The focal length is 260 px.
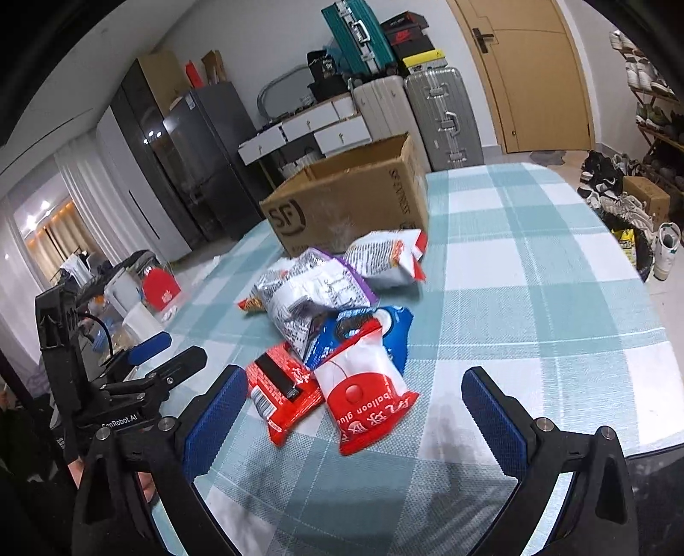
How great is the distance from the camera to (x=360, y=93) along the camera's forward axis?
1220 mm

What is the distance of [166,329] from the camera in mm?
410

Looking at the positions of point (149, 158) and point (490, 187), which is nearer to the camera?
point (490, 187)

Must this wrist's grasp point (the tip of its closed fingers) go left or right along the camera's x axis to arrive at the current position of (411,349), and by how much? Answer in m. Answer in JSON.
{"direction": "right", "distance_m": 0.043}

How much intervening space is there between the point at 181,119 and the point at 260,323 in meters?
2.266

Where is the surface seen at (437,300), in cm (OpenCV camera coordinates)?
(7.3, 0.4, 22.0)

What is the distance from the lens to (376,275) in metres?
0.227

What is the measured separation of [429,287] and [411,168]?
0.433 ft

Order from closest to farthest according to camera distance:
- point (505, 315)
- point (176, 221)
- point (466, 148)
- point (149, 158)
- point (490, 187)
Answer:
point (505, 315) → point (490, 187) → point (466, 148) → point (149, 158) → point (176, 221)

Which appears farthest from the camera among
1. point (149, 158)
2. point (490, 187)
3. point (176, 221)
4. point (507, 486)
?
point (176, 221)

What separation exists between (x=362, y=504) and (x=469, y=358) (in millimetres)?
120

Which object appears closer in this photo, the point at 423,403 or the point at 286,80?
the point at 423,403

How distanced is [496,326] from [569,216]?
0.656ft

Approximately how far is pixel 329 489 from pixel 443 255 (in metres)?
0.235

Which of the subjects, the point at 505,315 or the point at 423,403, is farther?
the point at 505,315

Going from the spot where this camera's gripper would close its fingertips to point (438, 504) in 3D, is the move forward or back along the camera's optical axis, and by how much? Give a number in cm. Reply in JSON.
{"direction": "back", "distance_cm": 2.4}

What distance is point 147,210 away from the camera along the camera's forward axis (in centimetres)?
225.5

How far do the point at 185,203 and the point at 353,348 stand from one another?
280.9 centimetres

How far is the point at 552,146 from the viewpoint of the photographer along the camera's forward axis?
1403 mm

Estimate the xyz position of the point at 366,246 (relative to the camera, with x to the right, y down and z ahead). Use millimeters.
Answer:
(12, -46, 245)

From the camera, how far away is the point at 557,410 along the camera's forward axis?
0.369 ft

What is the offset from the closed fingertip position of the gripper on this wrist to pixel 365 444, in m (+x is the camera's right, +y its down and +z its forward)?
(0.006, 0.056, 0.016)

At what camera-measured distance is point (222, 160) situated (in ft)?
5.536

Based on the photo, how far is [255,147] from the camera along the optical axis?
1.565 metres

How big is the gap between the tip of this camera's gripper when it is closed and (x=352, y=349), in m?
0.030

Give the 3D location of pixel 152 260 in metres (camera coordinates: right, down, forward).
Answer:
(-1.405, -0.246, 1.426)

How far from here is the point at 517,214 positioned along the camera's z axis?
0.268 metres
